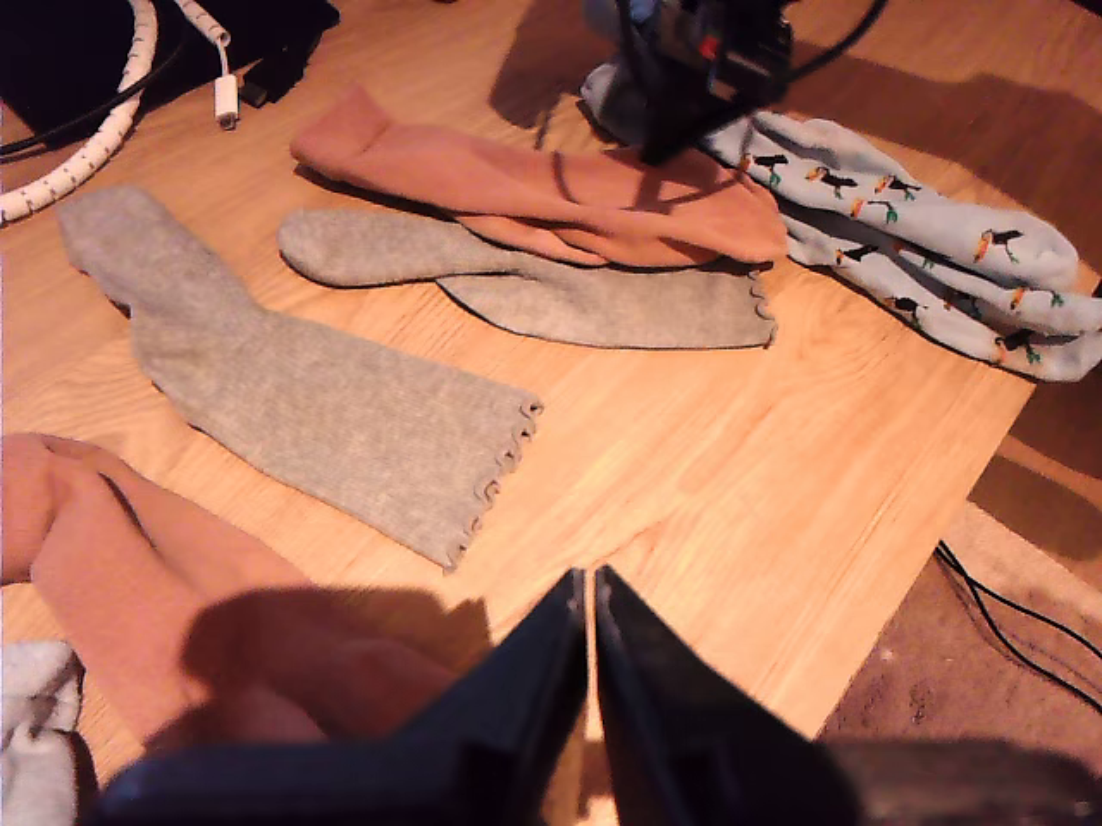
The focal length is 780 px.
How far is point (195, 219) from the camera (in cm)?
38.4
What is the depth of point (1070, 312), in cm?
37.5
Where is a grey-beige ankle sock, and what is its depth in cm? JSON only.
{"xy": [569, 293], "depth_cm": 37.9}
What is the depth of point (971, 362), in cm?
40.4
